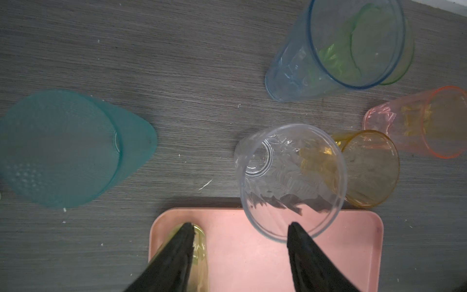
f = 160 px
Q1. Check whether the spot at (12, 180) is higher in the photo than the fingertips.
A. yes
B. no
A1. A. yes

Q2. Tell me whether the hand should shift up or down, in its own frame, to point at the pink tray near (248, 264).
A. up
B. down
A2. B. down

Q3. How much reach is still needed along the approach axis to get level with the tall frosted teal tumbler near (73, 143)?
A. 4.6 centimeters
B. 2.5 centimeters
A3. A. 4.6 centimeters

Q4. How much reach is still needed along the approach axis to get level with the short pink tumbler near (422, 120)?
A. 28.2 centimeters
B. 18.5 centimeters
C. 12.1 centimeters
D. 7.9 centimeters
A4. C. 12.1 centimeters

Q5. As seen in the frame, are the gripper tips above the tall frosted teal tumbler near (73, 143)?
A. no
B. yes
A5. A. no

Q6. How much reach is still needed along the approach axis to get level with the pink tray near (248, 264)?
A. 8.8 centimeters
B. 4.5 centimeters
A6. A. 8.8 centimeters

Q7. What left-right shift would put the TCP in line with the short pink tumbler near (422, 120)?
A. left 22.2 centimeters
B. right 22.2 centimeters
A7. B. right 22.2 centimeters

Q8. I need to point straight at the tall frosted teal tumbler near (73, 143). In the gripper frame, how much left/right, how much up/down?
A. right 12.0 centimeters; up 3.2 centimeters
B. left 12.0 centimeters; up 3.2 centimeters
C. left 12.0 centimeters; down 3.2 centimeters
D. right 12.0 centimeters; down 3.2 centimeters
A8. B. left 12.0 centimeters; up 3.2 centimeters

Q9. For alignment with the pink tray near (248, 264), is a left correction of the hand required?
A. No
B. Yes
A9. A. No

